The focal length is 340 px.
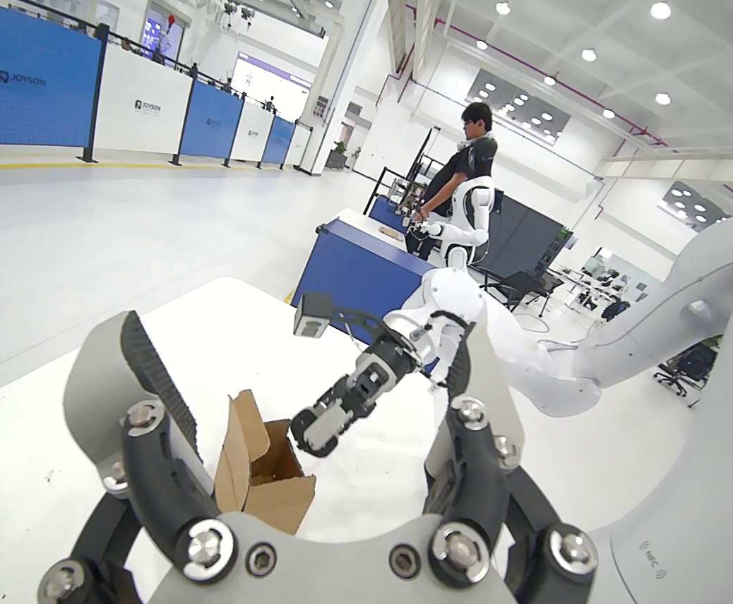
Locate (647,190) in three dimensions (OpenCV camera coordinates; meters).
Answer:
(5.397, -2.139, 6.851)

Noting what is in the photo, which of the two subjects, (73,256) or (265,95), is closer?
(73,256)

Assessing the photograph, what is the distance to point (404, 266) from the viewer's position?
1.246m

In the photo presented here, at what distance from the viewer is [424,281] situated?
43.8 cm

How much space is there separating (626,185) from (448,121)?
3685mm

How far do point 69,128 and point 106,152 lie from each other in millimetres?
788

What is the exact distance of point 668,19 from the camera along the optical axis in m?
4.197

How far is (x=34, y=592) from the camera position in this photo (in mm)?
212

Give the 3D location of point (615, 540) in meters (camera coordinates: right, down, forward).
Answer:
(0.290, 0.275, 0.378)

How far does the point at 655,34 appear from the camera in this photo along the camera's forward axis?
4.555 meters

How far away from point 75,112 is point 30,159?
0.564 m

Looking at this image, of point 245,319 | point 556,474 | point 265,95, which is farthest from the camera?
point 265,95

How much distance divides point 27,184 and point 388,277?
2759 mm

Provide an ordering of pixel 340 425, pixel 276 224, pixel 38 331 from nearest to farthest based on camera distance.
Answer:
pixel 340 425
pixel 38 331
pixel 276 224

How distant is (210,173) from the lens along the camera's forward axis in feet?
15.378

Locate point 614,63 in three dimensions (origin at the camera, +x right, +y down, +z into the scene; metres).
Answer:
(3.929, -3.786, 5.616)

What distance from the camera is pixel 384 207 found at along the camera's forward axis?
130.97 inches

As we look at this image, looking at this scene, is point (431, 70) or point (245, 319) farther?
point (431, 70)

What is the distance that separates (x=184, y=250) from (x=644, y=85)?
737.8 cm

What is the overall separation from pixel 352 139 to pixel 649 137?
232.91 inches

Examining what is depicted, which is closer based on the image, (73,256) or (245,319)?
(245,319)

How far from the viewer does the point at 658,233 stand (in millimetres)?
6923

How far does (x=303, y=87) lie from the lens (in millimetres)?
6770
